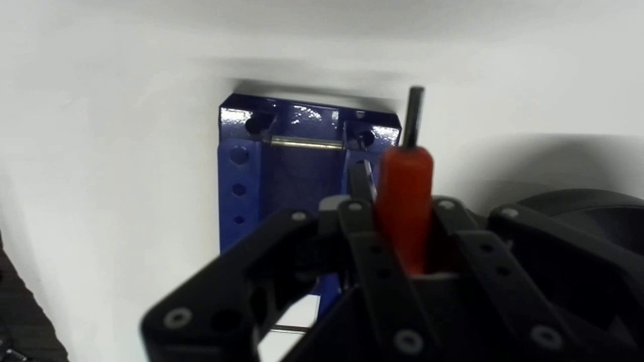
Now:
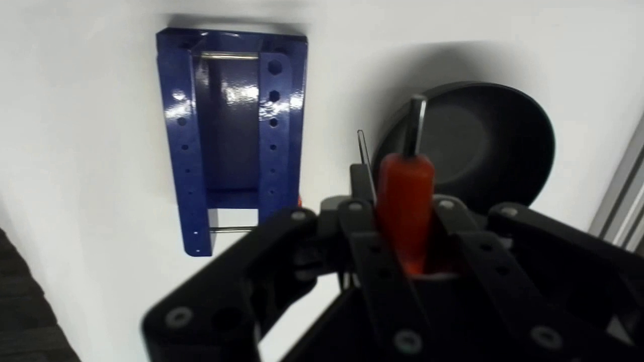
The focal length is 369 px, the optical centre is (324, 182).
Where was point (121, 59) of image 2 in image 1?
[178, 123]
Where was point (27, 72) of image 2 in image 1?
[77, 129]
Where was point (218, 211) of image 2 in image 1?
hidden
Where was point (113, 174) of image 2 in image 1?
[155, 243]
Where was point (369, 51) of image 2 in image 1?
[471, 137]
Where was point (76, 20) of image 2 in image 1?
[135, 79]
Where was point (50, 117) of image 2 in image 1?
[95, 177]
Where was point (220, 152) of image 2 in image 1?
hidden
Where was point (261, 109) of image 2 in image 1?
hidden
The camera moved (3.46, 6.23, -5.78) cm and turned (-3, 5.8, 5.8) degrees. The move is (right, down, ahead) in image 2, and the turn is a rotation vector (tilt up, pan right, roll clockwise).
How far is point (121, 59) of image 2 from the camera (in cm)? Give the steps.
Match in image 1: (178, 123)
Lens distortion: small
Corrected for the turn = (178, 123) rotated by (3, -5.8, -5.8) degrees = (125, 118)
Parallax in y = 118 - 59 = 59 px
Pixels from centre = 118 - 182 = -64 px
Depth = (focal length * move down - pixels from centre * move ahead) / parallax = (369 * 6.23 - (-64) * (-5.78)) / 59 = (2298.87 - 369.92) / 59 = 1928.95 / 59 = 32.7 cm
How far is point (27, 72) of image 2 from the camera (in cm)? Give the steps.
Match in image 1: (77, 129)
Lens distortion: small
Corrected for the turn = (77, 129) rotated by (3, -5.8, -5.8) degrees = (11, 134)
Parallax in y = 134 - 72 = 62 px
Pixels from centre = 134 - 182 = -48 px
Depth = (focal length * move down - pixels from centre * move ahead) / parallax = (369 * 6.23 - (-48) * (-5.78)) / 62 = (2298.87 - 277.44) / 62 = 2021.43 / 62 = 32.6 cm
